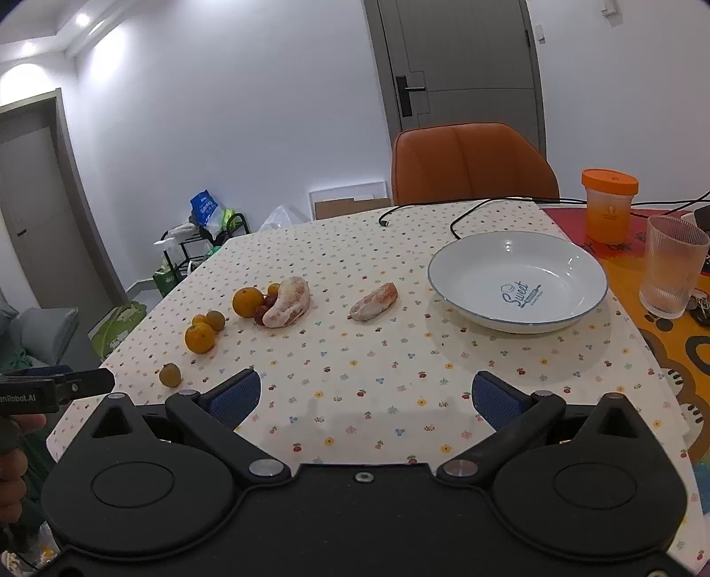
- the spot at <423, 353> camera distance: 0.307 m.
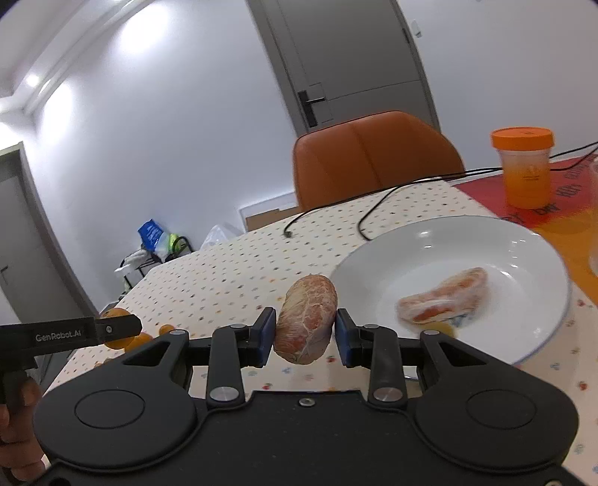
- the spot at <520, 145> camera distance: 0.262 m.
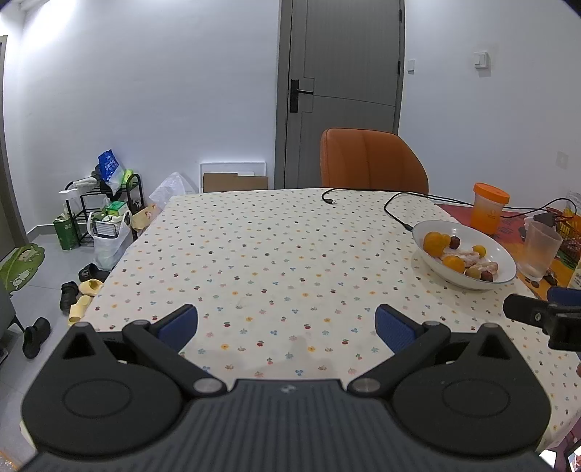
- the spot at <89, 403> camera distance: 0.042 m.
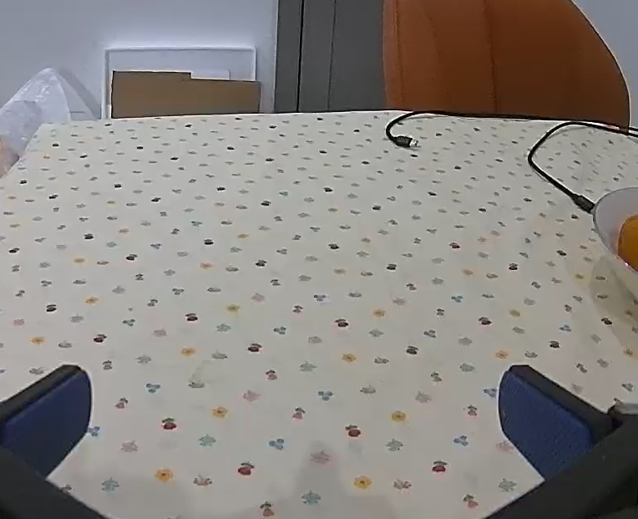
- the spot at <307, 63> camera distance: 1.790 m.
